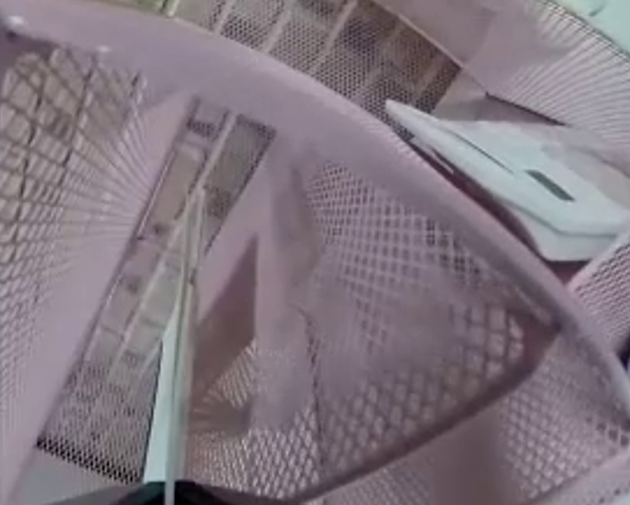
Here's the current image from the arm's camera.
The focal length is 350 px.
<question>Check whether the distance from the camera to pixel (x=431, y=77) is below 0.2 m. Write 1 for yes and 0 for no.</question>
<answer>0</answer>
<question>Pixel (x=135, y=436) closer than 0.5 m to the lens? Write 1 for yes and 0 for no.</question>
<answer>0</answer>
<question>Which of the two, pixel (x=347, y=63) or pixel (x=80, y=387), is further from the camera?</question>
<answer>Pixel (x=80, y=387)</answer>
<question>Camera distance of pixel (x=303, y=43)?</question>
<answer>0.387 m</answer>
<question>Work out whether pixel (x=54, y=466) or pixel (x=335, y=31) is the more distant one.</question>
<answer>Pixel (x=54, y=466)</answer>
<question>Straight-line distance, pixel (x=135, y=436) to pixel (x=54, y=466)?</question>
<answer>0.238 m</answer>
